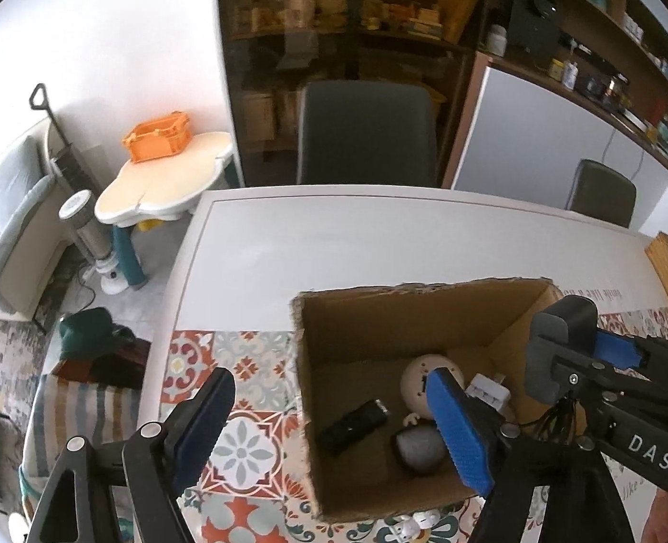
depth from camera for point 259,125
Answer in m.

About 1.014 meters from the camera.

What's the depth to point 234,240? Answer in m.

Looks like 0.435 meters.

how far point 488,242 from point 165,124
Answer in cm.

Around 135.9 centimeters.

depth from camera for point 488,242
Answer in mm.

Roughly 455 millimeters.

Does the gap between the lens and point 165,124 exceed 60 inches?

No.

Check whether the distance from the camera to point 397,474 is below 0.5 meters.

Yes.

